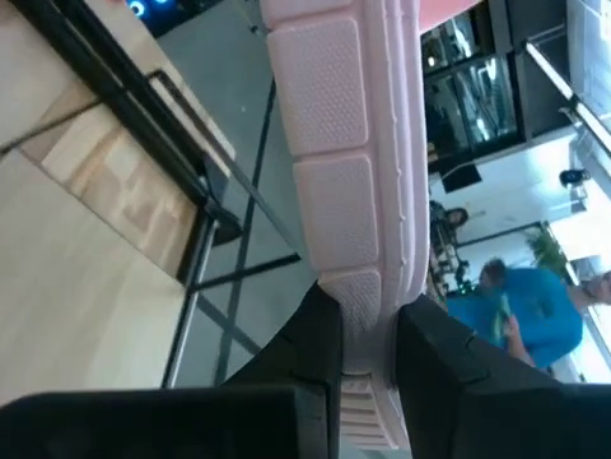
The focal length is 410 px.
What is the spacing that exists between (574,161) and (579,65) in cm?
92.3

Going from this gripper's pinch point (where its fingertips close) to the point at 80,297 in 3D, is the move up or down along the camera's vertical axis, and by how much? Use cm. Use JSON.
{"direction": "down", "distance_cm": 3.4}

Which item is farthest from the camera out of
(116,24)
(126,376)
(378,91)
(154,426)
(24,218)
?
(116,24)

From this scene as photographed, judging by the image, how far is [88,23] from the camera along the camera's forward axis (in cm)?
46.9

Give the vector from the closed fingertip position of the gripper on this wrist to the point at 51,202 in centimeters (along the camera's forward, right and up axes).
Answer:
(22.1, -21.1, 3.9)

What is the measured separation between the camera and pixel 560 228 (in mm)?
4148

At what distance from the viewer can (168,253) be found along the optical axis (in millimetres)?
497

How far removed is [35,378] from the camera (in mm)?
278

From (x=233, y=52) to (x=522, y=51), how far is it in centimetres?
284.0

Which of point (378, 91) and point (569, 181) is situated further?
point (569, 181)

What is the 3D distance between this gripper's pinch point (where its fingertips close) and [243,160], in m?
2.820

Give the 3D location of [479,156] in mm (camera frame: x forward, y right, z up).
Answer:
(4261, 1832, 771)

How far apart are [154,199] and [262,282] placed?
2.061m

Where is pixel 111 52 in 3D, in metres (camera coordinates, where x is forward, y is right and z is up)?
(0.492, -0.223, 0.204)

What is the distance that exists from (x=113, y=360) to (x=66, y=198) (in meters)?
0.133

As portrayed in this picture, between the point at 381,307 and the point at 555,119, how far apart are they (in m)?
4.793

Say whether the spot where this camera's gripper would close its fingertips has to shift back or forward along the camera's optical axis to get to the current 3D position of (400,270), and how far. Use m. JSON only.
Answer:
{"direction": "back", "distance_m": 0.020}

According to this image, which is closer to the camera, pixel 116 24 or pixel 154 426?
pixel 154 426

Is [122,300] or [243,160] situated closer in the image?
[122,300]

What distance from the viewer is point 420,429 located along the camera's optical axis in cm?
7.8

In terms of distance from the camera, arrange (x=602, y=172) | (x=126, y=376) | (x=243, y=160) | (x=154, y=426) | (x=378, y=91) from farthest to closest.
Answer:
1. (x=602, y=172)
2. (x=243, y=160)
3. (x=126, y=376)
4. (x=378, y=91)
5. (x=154, y=426)

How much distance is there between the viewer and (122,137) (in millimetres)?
490

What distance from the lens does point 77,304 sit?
32.2cm

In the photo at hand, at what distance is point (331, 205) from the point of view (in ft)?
0.279

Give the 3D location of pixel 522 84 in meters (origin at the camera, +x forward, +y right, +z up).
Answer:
(4.049, 2.199, 1.464)

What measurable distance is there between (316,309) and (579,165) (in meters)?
4.873

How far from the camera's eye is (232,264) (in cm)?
227.8
